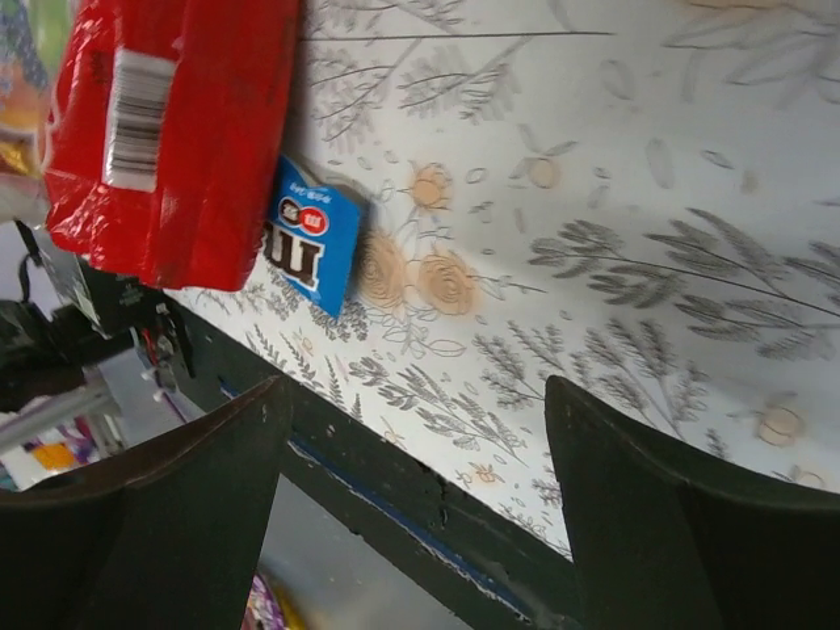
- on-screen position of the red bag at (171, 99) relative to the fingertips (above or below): Above
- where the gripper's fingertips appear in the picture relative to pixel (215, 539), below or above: Above
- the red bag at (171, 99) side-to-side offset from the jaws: Left: 8.5 centimetres
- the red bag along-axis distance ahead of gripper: 8.9 centimetres
